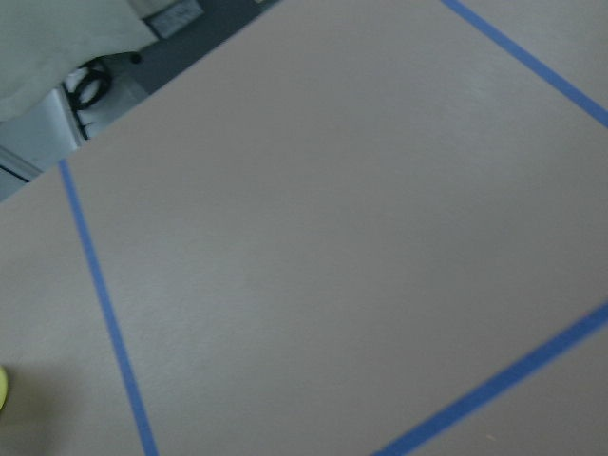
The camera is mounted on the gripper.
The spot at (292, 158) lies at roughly 37.8 cm from the camera.
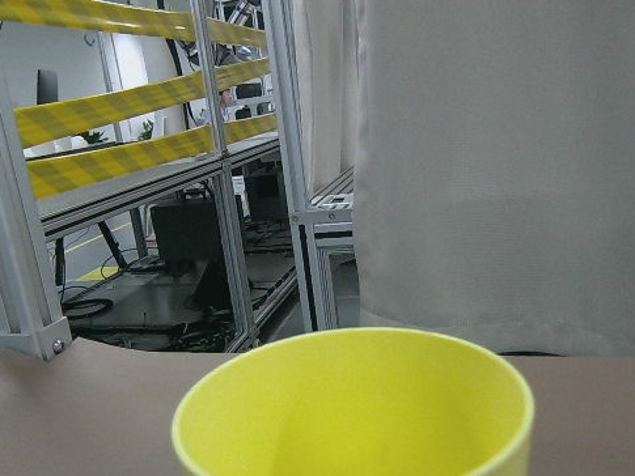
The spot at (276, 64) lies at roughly 91.5 cm from the camera.
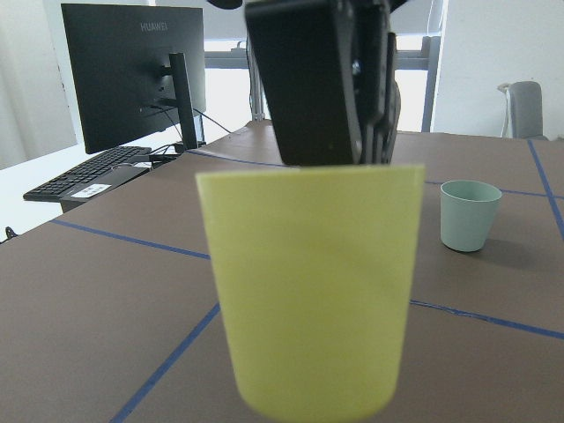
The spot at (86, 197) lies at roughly 87.8 cm from the camera.
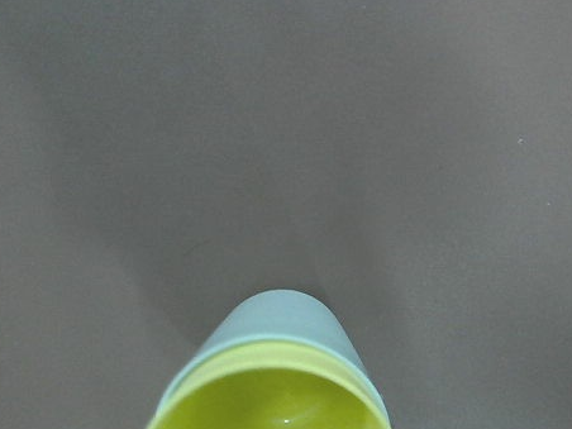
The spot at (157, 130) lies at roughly 26.1 cm from the camera.
